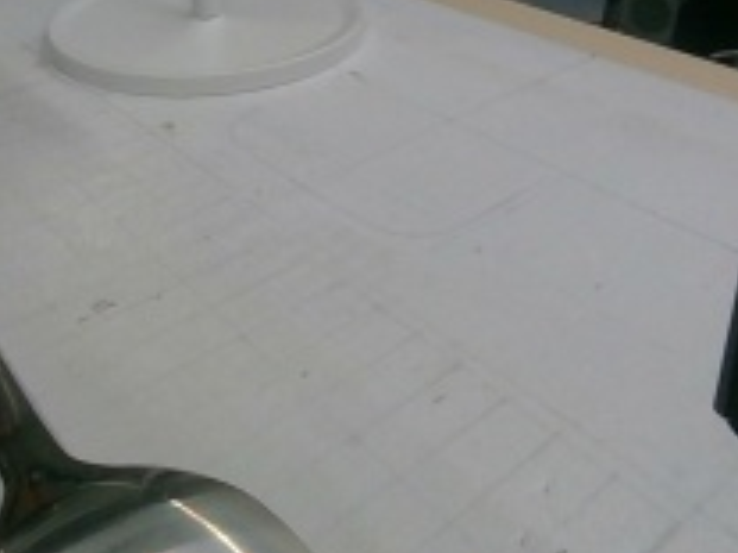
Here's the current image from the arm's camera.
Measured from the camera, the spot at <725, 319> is 28.6 cm away.
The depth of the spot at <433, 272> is 30.2 cm.
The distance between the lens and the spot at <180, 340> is 26.8 cm.
